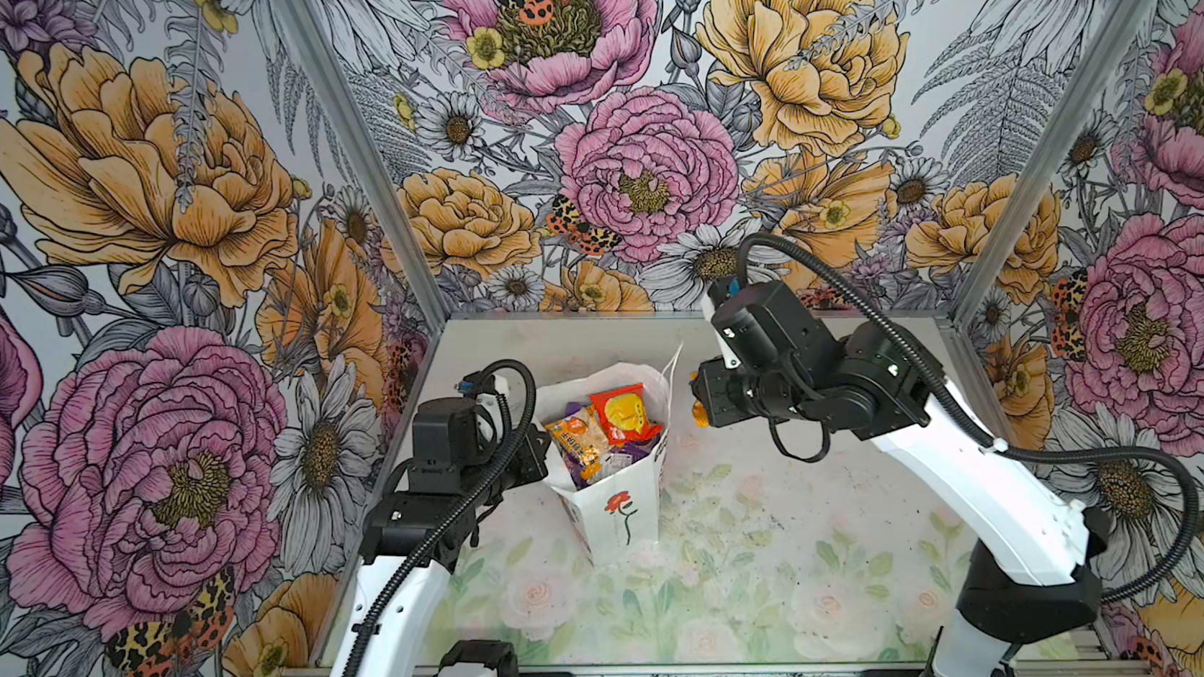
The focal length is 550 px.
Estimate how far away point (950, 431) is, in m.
0.407
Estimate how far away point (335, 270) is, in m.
0.888
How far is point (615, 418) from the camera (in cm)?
78.5
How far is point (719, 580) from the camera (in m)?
0.862
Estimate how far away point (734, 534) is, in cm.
91.6
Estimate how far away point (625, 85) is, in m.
0.890
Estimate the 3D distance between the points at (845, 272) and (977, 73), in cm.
42.9
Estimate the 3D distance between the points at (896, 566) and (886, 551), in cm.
2.6
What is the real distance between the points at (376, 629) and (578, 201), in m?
0.805
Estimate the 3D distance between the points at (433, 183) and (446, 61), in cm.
22.5
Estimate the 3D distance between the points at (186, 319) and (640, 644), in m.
0.710
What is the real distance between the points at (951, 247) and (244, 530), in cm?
129.4
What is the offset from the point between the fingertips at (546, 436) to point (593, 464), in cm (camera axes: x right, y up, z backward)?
6.3, -4.1, -1.4
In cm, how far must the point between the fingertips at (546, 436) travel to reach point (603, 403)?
9.2
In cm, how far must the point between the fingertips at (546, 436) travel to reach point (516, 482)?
10.4
